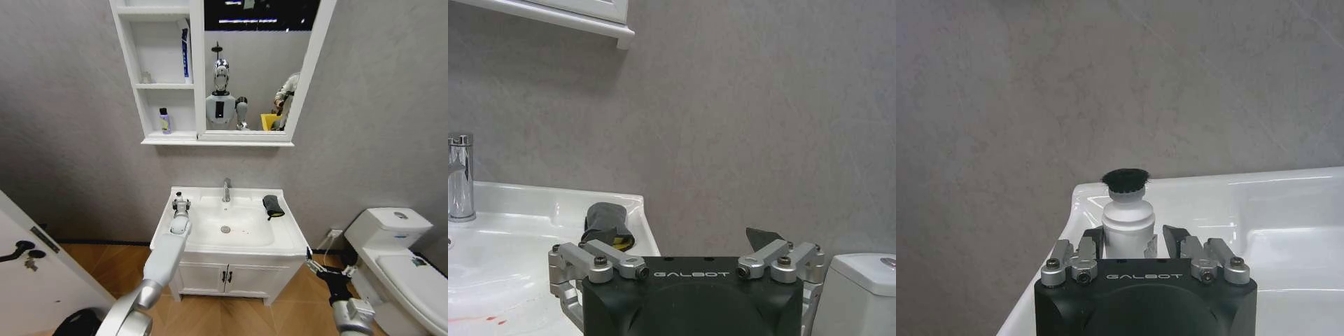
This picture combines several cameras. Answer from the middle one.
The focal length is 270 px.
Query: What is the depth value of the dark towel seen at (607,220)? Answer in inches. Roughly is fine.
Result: Approximately 23 in.
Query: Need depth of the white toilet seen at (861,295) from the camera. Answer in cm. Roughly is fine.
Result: Approximately 79 cm.
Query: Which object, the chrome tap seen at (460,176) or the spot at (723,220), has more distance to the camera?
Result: The spot at (723,220).
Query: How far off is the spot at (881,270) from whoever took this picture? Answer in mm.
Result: Approximately 826 mm.
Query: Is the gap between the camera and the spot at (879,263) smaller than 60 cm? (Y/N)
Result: N.
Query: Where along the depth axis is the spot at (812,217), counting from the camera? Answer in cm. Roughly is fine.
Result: Approximately 88 cm.
